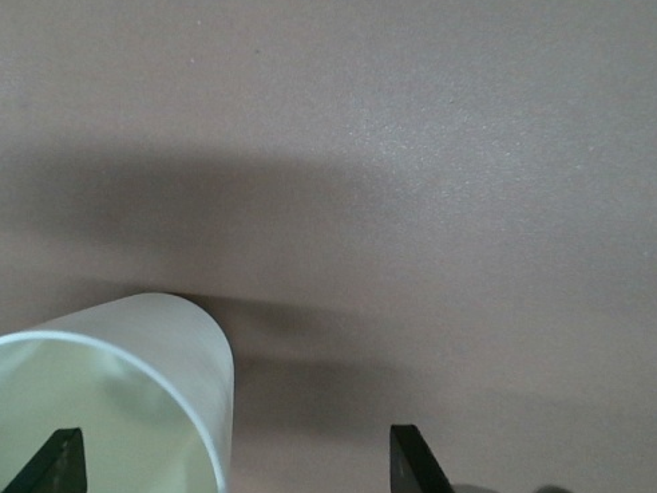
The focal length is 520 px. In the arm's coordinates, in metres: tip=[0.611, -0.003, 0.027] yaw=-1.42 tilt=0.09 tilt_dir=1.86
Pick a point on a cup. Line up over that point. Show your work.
Cup: at (143, 410)
Where the gripper would land: (236, 433)
Gap right in the image ≈ -0.041 m
Gap up in the image ≈ -0.007 m (measured in the arm's xy plane; from this camera angle, the point appears above the landing spot)
Image right, in the arm's axes = (cos(yaw), sin(yaw)) = (cos(-1.42), sin(-1.42)) = (0.150, -0.989)
Image up, in the arm's axes = (-sin(yaw), cos(yaw)) = (0.989, 0.150)
Move = gap right · image right + gap up · image up = -0.041 · (0.150, -0.989) + (-0.007) · (0.989, 0.150) = (-0.013, 0.039) m
Goal = tip + move = (0.611, -0.003) + (-0.013, 0.039) = (0.598, 0.036) m
Distance to move = √((-0.013)² + 0.039²) = 0.041 m
Lined up before the move (within 0.02 m)? 0.041 ≥ 0.02, so no
